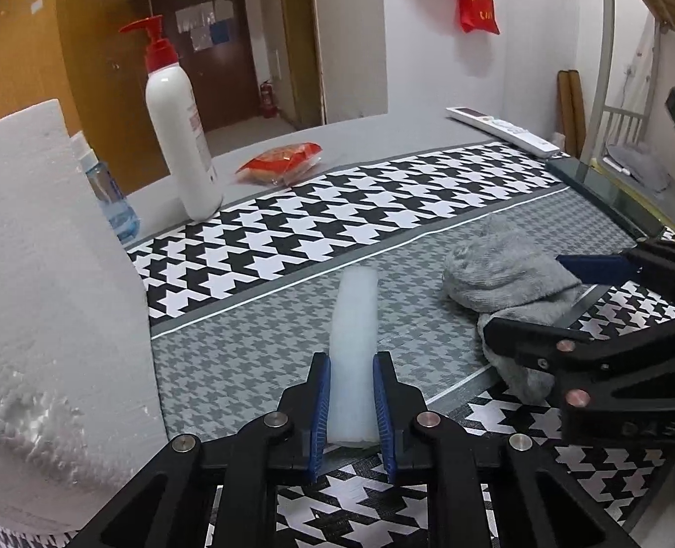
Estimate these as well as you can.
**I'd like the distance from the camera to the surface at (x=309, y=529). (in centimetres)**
Roughly 9.2 centimetres.

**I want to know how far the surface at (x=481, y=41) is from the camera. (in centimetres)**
The surface at (x=481, y=41) sits about 102.8 centimetres away.

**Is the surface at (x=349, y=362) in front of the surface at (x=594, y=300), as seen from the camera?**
yes

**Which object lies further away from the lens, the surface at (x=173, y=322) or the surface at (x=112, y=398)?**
The surface at (x=173, y=322) sits farther back.

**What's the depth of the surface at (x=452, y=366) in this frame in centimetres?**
14.1 centimetres, roughly.

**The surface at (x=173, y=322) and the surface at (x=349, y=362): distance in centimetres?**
Estimated: 12.8 centimetres.

